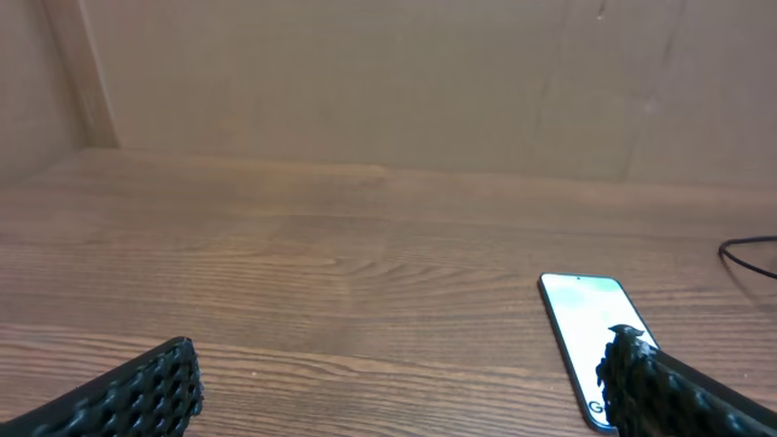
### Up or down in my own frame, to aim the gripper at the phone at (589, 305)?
Down.

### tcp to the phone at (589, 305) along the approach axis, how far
20.9 cm.

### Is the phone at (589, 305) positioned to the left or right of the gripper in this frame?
Right.

